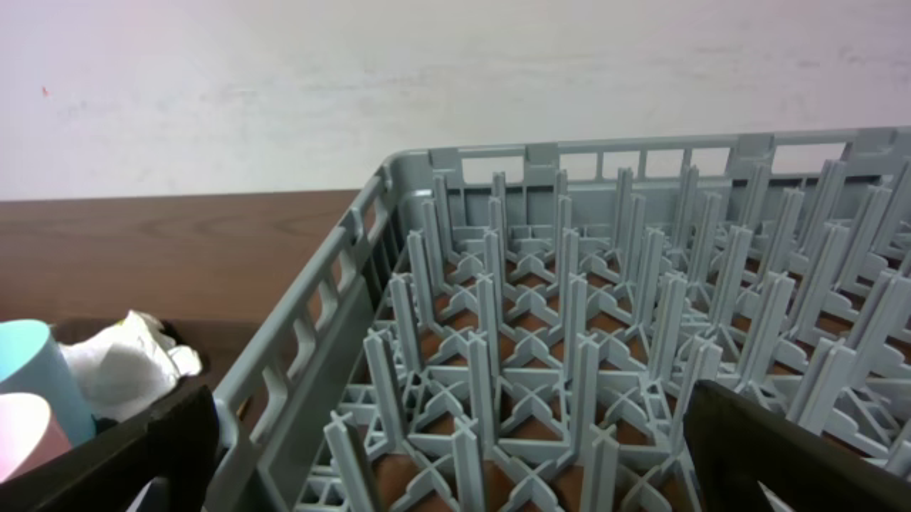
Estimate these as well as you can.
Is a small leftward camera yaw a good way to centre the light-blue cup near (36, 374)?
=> Yes
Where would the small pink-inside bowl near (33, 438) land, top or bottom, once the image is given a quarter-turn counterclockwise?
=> Bottom
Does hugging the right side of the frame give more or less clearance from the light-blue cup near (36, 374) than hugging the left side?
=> More
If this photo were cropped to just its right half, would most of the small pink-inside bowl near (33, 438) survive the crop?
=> No
